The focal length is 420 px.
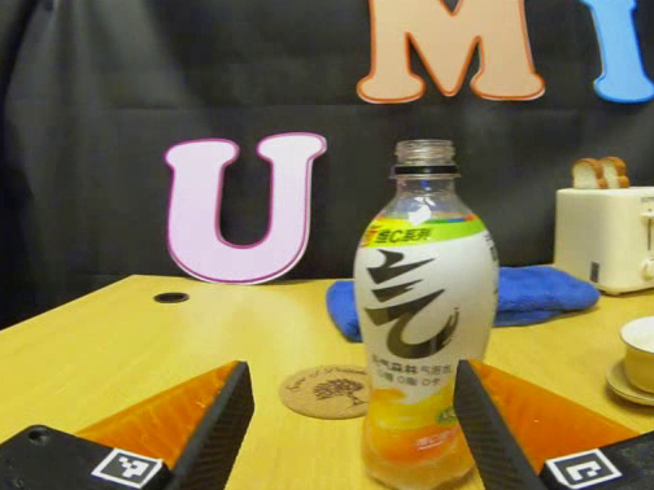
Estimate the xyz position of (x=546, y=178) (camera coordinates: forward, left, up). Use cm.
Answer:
(70.8, -42.2, 13.5)

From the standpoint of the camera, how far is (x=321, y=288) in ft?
2.30

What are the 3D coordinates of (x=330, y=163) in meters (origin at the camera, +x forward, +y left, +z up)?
(0.746, -0.005, 0.168)

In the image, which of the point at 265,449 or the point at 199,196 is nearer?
the point at 265,449

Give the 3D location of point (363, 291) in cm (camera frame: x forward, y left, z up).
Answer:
(16.3, -1.4, -2.1)

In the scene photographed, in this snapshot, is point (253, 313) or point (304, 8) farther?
point (304, 8)

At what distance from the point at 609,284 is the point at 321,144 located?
554mm

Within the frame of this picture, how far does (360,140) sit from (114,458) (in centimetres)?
71.3

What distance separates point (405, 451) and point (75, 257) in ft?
2.54

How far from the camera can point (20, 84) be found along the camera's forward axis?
0.61 meters

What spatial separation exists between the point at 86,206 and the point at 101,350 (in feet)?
1.47

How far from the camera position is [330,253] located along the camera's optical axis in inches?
31.13

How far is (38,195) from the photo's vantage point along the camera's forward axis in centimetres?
67.3

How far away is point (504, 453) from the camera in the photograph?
0.284 feet

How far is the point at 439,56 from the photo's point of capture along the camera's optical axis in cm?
64.7

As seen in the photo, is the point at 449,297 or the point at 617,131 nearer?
the point at 449,297

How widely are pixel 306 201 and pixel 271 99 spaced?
229 millimetres

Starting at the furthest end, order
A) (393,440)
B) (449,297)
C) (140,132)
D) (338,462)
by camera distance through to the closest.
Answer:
(140,132)
(338,462)
(393,440)
(449,297)

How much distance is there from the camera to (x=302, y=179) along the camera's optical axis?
0.74 metres

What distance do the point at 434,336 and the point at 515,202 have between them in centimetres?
66.6

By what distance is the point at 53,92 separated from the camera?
649mm

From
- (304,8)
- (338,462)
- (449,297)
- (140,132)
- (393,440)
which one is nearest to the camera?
(449,297)

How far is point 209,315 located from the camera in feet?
1.82
